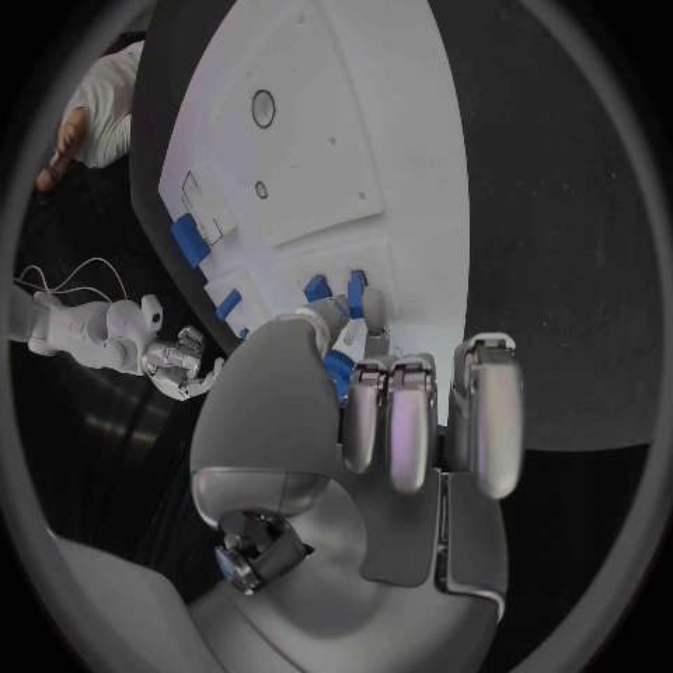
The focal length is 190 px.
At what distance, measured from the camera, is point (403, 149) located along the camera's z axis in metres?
0.08

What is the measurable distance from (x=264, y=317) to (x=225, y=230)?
106 millimetres

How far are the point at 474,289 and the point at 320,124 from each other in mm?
126

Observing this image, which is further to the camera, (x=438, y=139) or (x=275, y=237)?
(x=275, y=237)

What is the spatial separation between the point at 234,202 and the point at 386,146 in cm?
14.6

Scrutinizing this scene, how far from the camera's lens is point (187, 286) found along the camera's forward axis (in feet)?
1.21

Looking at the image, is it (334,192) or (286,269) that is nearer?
(334,192)

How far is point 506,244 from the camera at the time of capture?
0.273 ft

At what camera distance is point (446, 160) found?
0.07 m

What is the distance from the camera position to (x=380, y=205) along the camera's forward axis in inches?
3.90

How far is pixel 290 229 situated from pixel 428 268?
10.3 cm

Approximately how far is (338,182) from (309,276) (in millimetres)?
74

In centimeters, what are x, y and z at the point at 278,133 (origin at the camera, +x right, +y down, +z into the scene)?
(-4.0, -10.3, 9.2)

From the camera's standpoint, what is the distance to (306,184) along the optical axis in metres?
0.11

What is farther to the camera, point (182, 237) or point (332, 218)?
point (182, 237)

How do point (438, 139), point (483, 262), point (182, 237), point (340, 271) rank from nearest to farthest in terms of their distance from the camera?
point (438, 139) → point (483, 262) → point (340, 271) → point (182, 237)

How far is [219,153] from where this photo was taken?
119 millimetres

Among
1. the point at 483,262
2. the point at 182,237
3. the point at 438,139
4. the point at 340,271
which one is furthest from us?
the point at 182,237

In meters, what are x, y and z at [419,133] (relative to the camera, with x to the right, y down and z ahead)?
(0.040, -0.082, 0.071)

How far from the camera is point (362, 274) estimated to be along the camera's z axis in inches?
5.24

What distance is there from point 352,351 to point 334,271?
0.09m

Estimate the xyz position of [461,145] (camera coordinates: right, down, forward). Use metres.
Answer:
(0.059, -0.075, 0.065)

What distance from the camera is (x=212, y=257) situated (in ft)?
0.77
